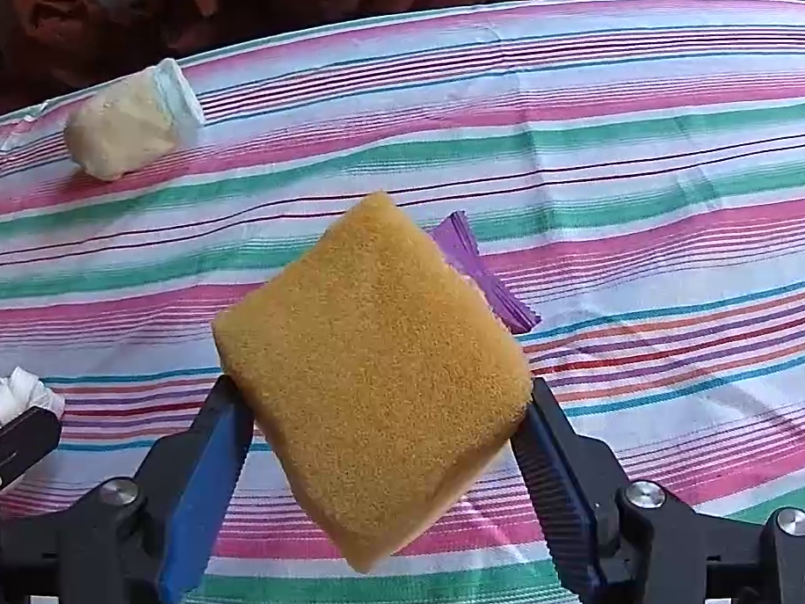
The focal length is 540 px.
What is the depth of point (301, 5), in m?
0.447
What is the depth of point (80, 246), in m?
0.249
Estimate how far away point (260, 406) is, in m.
0.106
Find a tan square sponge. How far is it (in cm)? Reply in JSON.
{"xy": [375, 366], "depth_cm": 10.7}
